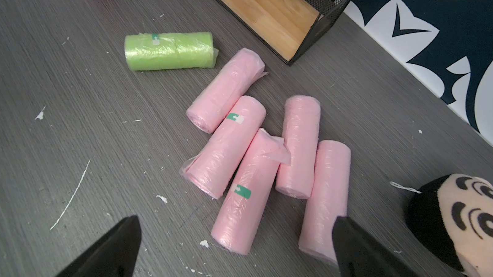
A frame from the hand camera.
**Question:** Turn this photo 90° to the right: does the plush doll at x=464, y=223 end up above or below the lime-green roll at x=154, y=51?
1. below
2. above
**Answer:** 1

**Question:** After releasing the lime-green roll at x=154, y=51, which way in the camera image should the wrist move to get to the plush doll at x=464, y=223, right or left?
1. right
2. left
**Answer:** 1

